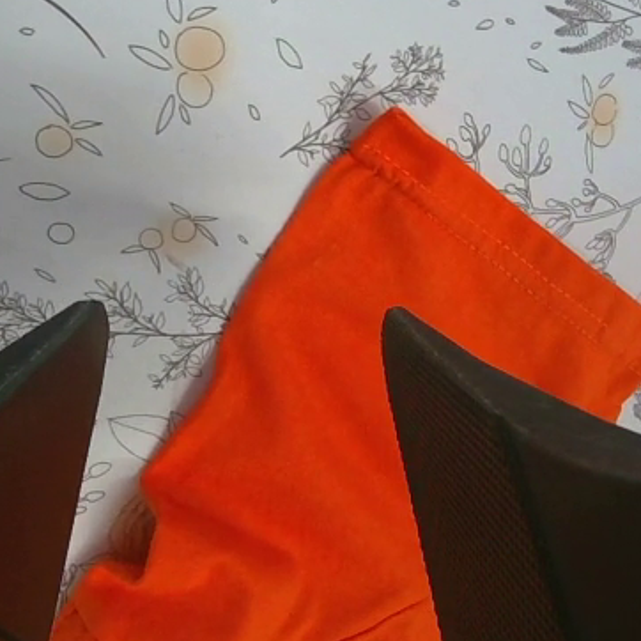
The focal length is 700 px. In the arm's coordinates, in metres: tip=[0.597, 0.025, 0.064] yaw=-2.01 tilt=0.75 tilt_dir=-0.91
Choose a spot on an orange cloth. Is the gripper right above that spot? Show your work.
Orange cloth: at (284, 551)
Spot straight below the gripper: (181, 270)
Offset right in the image ~ 0.032 m
Offset up in the image ~ -0.096 m
Image right, in the arm's axes = (cos(yaw), sin(yaw)) = (cos(-2.01), sin(-2.01)) = (-0.425, -0.905)
Image up, in the arm's axes = (-sin(yaw), cos(yaw)) = (0.905, -0.425)
Move = offset right * image right + offset up * image up = 0.032 * (-0.425, -0.905) + (-0.096) * (0.905, -0.425) = (-0.100, 0.012) m
Target = tip + move = (0.597, 0.025) + (-0.100, 0.012) = (0.497, 0.037) m
Length of the move = sqrt((-0.100)**2 + 0.012**2) = 0.101 m
Lined up (within 0.02 m)? 0.101 >= 0.02, so no
